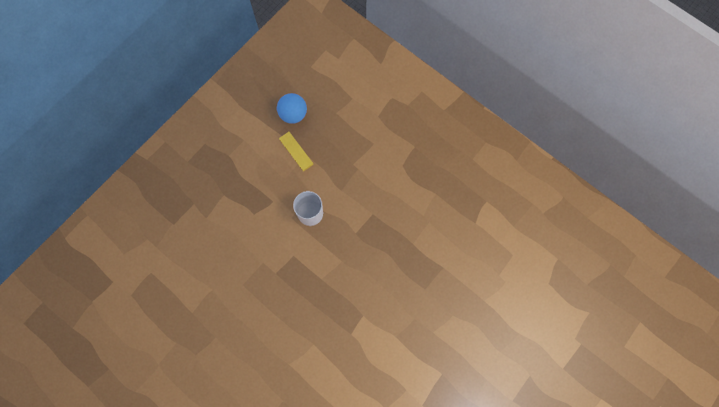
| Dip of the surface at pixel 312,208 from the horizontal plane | 0° |
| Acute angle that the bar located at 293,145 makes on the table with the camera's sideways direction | 54° |
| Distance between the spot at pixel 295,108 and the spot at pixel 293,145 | 0.071m |
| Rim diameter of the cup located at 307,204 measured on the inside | 0.048m |
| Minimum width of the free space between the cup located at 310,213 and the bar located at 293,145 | 0.059m |
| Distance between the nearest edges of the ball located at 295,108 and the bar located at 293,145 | 0.016m |
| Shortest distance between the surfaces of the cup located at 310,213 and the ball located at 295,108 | 0.150m |
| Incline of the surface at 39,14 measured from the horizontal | 90° |
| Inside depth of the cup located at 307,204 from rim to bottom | 0.055m |
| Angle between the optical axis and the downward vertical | 16° |
